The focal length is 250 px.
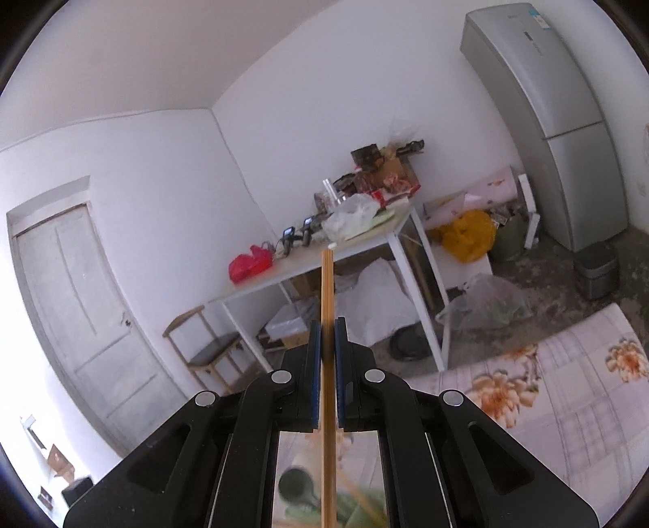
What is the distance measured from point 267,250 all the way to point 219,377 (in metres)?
0.843

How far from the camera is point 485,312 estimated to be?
1.034 metres

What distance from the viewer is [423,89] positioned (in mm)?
1482

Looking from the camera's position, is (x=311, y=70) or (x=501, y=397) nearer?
(x=501, y=397)

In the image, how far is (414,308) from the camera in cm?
142.4

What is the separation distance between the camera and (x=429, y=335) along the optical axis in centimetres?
90.0

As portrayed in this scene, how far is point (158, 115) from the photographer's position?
5.659 ft

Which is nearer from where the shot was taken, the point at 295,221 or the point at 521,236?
the point at 521,236

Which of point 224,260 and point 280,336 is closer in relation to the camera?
point 280,336

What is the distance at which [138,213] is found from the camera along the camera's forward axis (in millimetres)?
1518

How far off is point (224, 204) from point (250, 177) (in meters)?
0.460

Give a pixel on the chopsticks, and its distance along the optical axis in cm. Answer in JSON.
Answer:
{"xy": [327, 309], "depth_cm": 13.0}

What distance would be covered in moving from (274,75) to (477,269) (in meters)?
2.467

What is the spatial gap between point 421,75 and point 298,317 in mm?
1986

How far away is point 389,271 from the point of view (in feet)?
4.776

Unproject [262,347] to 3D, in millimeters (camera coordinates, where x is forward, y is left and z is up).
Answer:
(1994, 596, -686)

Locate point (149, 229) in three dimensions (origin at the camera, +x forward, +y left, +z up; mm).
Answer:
(1580, 1456, 295)

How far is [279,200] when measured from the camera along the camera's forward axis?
2448 millimetres
